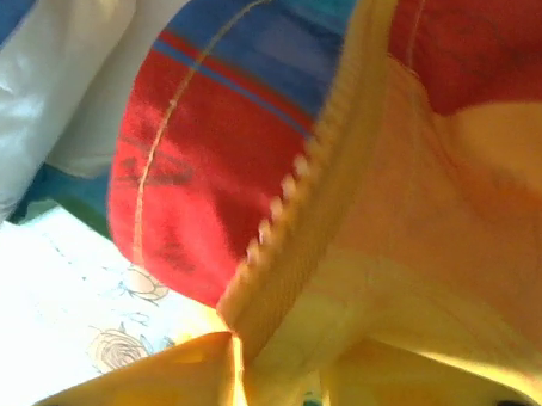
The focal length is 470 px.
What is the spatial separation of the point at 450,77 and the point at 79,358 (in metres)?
0.178

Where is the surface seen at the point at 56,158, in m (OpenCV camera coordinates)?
(-0.076, -0.016, 0.165)

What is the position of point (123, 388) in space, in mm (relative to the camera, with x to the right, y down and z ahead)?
(-22, 28, 71)

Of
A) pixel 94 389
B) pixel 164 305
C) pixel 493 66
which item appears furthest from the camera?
pixel 164 305

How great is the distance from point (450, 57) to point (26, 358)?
0.202m

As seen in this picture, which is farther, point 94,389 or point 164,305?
point 164,305

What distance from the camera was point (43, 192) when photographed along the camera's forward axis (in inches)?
6.50

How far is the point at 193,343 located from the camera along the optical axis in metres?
0.084

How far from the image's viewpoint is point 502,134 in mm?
97

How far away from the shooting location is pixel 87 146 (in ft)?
0.526

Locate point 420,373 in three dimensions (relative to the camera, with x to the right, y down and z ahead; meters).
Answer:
(0.023, 0.026, 0.073)

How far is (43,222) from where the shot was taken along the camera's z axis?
0.176 meters

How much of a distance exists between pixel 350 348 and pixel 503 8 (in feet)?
0.271

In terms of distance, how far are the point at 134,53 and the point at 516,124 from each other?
11.2 centimetres

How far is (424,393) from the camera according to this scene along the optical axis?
0.070 m

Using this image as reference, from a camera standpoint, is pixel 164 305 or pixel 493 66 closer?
pixel 493 66

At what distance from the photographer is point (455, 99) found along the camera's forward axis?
105 millimetres

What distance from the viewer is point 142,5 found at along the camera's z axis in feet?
0.459

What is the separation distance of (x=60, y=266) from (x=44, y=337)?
0.119 feet

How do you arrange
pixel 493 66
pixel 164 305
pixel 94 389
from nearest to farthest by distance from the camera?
pixel 94 389 < pixel 493 66 < pixel 164 305

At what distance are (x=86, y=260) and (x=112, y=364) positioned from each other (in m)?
0.048

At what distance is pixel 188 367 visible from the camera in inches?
3.00

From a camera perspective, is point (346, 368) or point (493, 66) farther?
point (493, 66)
